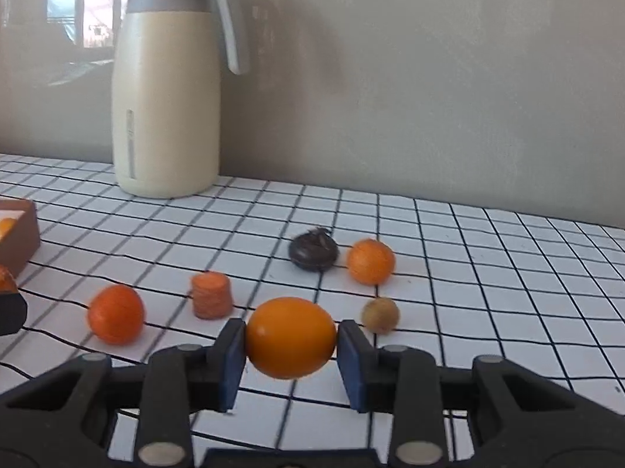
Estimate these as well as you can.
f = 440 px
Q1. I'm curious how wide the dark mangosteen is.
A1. 41 millimetres

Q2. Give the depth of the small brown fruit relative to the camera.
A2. 289 millimetres

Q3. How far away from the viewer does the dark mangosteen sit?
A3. 368 millimetres

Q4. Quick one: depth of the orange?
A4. 133 millimetres

